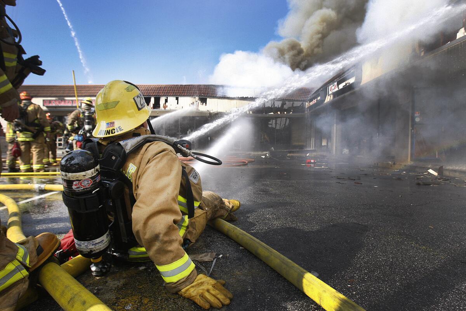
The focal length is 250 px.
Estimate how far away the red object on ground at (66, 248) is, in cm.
175.0
